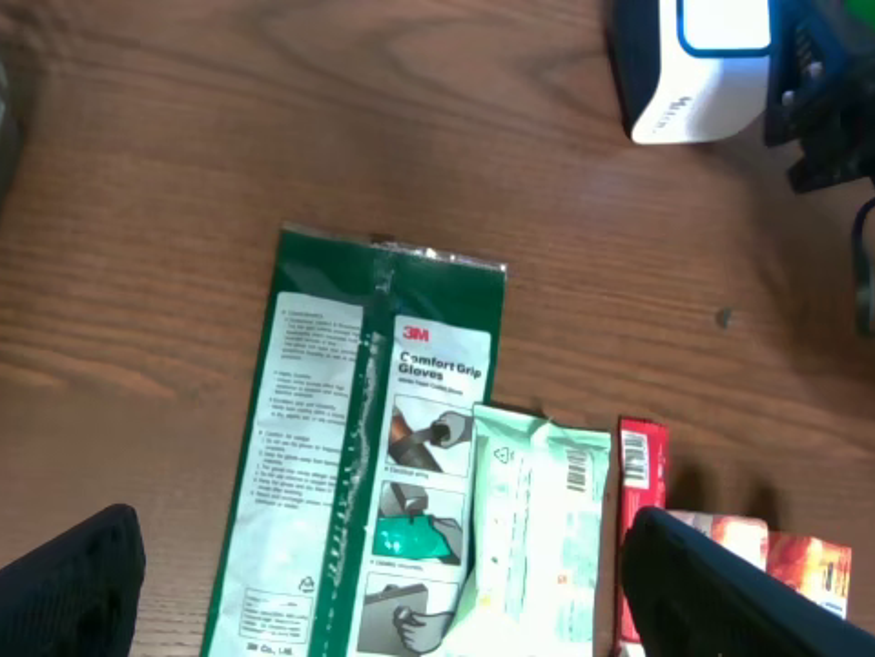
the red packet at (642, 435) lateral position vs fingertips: Right 160 millimeters
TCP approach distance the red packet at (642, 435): 222 millimeters
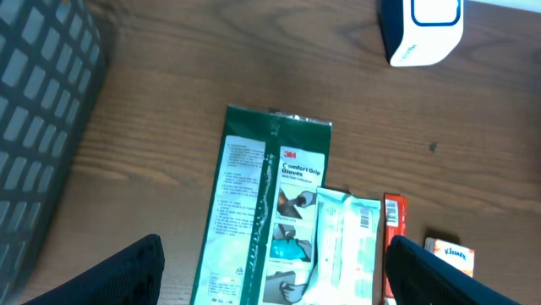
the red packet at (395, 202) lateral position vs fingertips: Right 159 millimeters
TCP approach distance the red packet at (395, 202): 221 millimeters
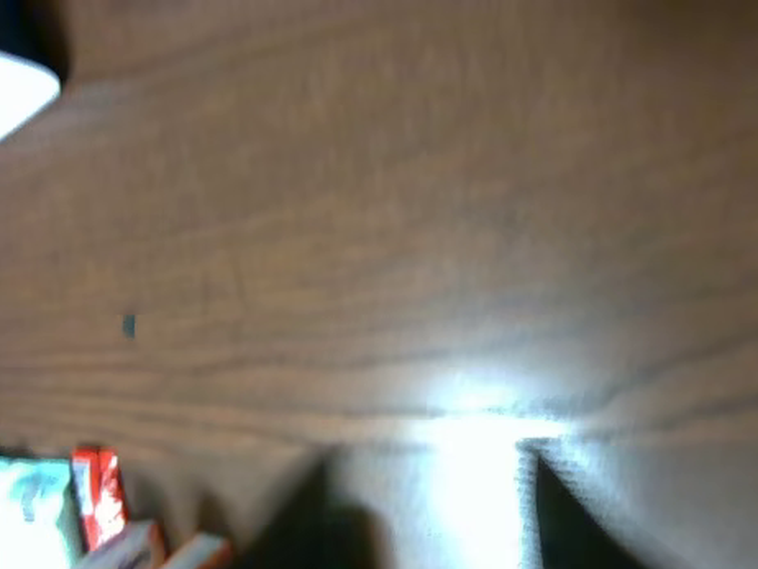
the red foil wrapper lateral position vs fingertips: Left 205 millimeters
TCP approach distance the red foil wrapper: 181 millimeters
